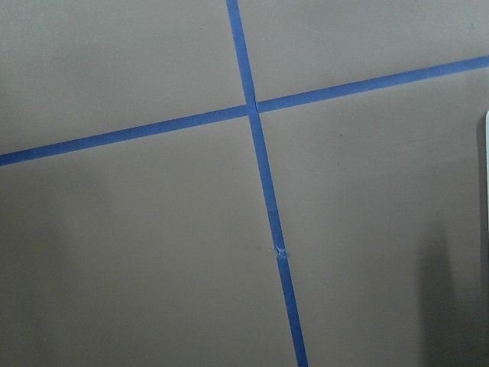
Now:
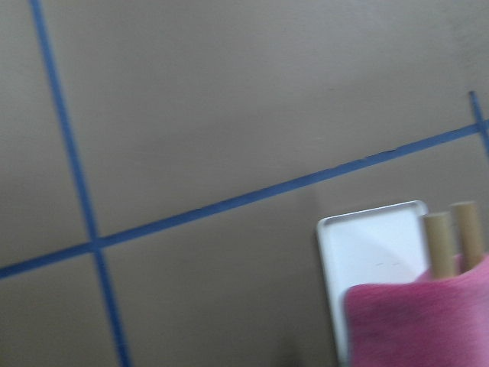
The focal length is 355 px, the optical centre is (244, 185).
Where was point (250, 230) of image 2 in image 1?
[413, 110]
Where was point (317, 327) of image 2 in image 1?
[468, 217]
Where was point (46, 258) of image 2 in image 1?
[204, 118]
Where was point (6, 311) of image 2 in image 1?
[164, 165]
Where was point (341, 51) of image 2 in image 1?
out of view
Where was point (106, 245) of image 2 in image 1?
[264, 110]
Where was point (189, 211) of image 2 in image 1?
[351, 83]
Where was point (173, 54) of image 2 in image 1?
out of view
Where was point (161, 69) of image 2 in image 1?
out of view
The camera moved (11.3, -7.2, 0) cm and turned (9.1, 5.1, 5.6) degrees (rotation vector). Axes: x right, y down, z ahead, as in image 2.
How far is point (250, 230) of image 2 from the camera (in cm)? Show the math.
In image 1: (413, 110)
Lens distortion: small
Without the rotation = (413, 110) rotated by (-9.1, -5.1, -5.6) degrees = (367, 155)
Disparity in x = 367 − 250 = 117 px
Pixels from centre = 367 − 244 = 123 px
Depth = (focal length × move right − pixels from centre × move ahead) / disparity = (355 × 11.3 − 123 × 0) / 117 = (4011.5 − 0) / 117 = 4011.5 / 117 = 34.3 cm
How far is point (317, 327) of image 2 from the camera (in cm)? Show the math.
In image 1: (468, 217)
Lens distortion: small
Without the rotation = (468, 217) rotated by (-9.1, -5.1, -5.6) degrees = (435, 252)
Disparity in x = 435 − 317 = 118 px
Pixels from centre = 435 − 244 = 191 px
Depth = (focal length × move right − pixels from centre × move ahead) / disparity = (355 × 11.3 − 191 × 0) / 118 = (4011.5 − 0) / 118 = 4011.5 / 118 = 34.0 cm
